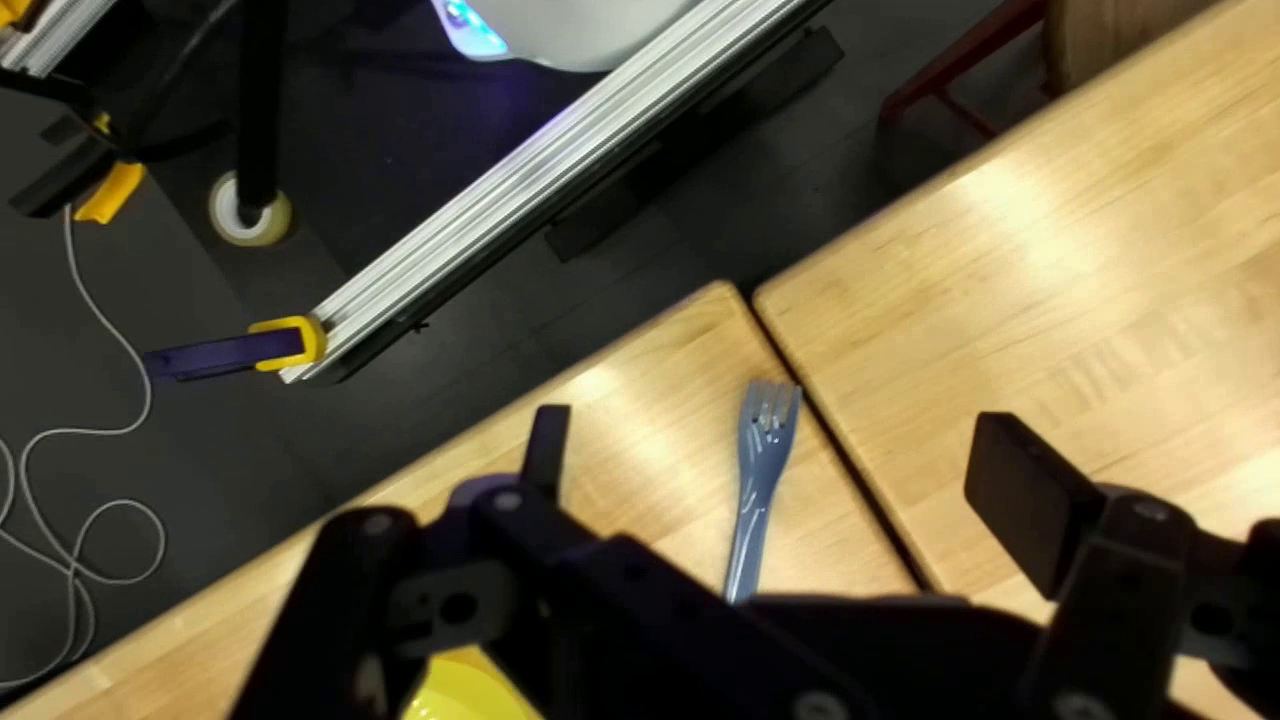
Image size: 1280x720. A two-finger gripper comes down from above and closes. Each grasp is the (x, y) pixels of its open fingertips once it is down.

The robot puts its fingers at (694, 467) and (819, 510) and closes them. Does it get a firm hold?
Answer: Yes

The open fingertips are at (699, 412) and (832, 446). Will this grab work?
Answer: Yes

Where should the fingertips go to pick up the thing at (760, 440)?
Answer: [[710, 472], [799, 493]]

